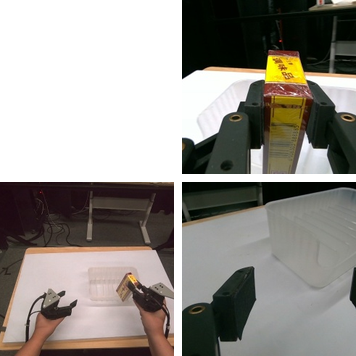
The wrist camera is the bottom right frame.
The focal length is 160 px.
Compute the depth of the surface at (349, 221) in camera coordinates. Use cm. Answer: about 32.8 cm
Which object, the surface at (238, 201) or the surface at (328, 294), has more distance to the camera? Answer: the surface at (238, 201)
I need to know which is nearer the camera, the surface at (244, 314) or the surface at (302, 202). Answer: the surface at (244, 314)
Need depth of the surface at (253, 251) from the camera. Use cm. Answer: about 31.7 cm
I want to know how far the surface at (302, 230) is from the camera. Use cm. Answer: about 19.6 cm
